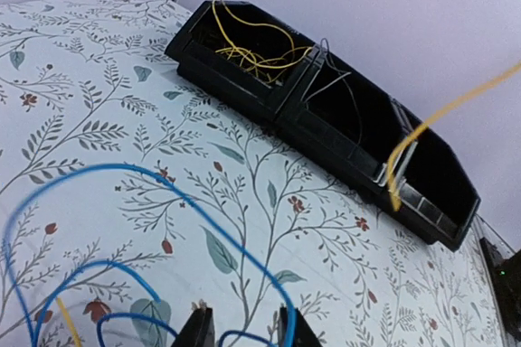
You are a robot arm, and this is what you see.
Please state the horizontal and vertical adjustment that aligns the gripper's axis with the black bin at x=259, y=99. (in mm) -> It's 11 mm to the right and 23 mm up.
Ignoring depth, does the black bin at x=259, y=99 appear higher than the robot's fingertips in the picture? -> Yes.
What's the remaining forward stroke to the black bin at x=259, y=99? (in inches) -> 8 in along the approach axis.
